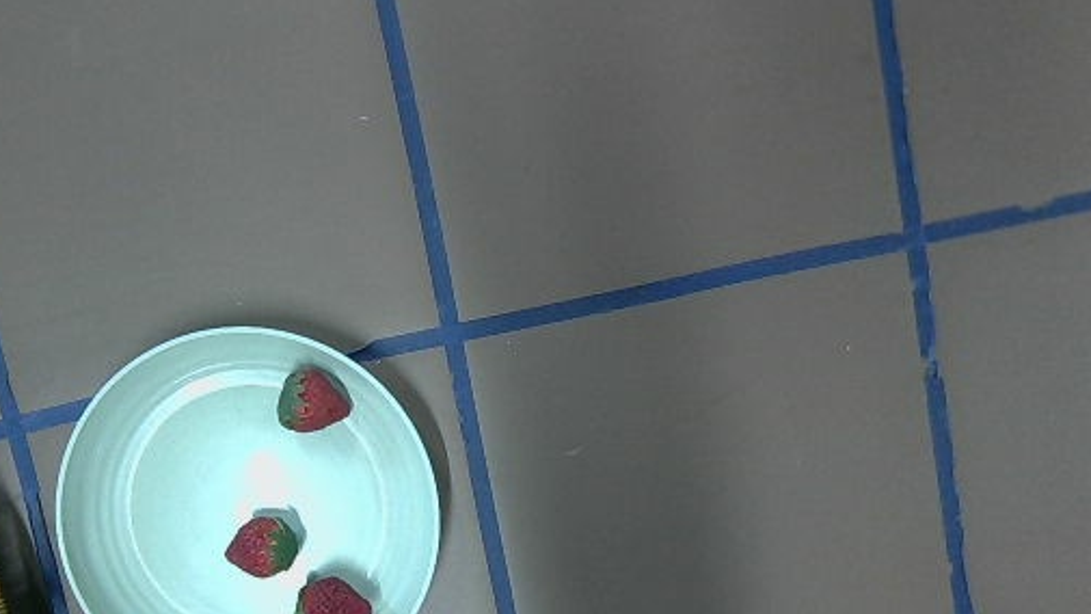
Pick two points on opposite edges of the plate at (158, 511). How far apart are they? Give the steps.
Real size: about 19.8 cm
Opposite edges: (71, 434), (427, 596)
Size in pixels = sqrt((427 - 71)^2 + (596 - 434)^2) = 391 px
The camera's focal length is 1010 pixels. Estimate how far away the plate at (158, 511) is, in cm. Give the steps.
Depth = focal length * real size / size in pixels = 1010 * 19.8 / 391 = 51.1 cm
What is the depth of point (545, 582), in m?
0.54
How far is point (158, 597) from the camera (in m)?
0.54
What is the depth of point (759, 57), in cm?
49.9
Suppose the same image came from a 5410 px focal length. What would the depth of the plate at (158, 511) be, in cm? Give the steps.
Depth = focal length * real size / size in pixels = 5410 * 19.8 / 391 = 274.0 cm
